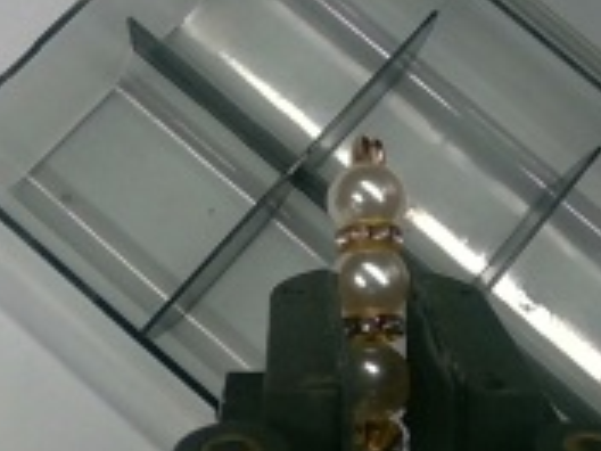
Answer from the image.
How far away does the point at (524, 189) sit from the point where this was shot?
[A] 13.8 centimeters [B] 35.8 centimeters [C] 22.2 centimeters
C
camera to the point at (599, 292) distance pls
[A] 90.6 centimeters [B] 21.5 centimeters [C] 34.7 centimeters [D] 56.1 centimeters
B
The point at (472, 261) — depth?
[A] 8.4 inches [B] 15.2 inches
A
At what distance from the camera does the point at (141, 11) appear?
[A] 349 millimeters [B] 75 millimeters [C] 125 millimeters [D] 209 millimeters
D
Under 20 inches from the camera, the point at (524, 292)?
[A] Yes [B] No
A
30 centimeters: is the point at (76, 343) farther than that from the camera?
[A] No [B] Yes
A
